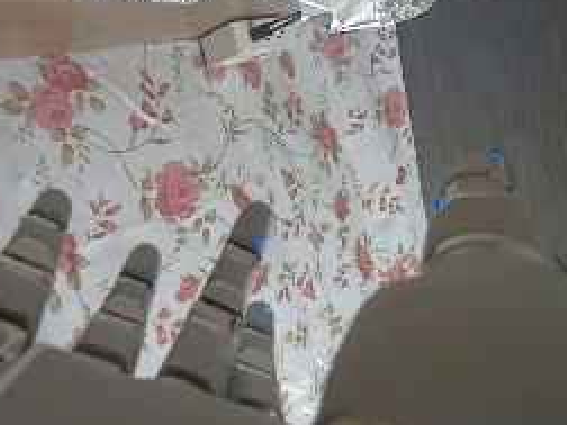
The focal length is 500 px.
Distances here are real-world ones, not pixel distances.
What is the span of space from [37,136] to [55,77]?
0.073 metres

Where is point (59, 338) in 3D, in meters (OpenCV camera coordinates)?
(-0.270, 0.140, 0.563)

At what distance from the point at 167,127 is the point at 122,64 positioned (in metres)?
0.097

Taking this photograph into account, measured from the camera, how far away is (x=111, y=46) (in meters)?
0.654

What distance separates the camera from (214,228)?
2.477 feet

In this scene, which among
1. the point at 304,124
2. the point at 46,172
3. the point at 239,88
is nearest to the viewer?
the point at 46,172

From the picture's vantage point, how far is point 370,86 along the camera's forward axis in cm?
107.7

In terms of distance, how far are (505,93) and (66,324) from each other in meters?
1.426

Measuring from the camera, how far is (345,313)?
97.9cm

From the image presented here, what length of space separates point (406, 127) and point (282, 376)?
0.573 meters

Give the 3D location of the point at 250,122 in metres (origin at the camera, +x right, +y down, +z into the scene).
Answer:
(-0.059, -0.134, 0.839)

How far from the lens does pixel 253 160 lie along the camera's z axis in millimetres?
832

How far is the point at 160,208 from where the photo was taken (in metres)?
0.687

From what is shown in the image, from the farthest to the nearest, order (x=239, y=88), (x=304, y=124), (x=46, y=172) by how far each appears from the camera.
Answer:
(x=304, y=124) → (x=239, y=88) → (x=46, y=172)

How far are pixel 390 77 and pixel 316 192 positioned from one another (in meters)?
0.327

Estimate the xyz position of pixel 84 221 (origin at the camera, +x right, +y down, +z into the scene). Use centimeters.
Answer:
(-25.0, 1.1, 60.0)

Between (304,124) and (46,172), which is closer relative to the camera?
(46,172)

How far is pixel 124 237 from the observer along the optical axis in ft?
2.099

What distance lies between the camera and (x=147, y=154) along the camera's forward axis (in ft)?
2.232

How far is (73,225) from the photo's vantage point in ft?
1.930

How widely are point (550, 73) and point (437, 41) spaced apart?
313 millimetres
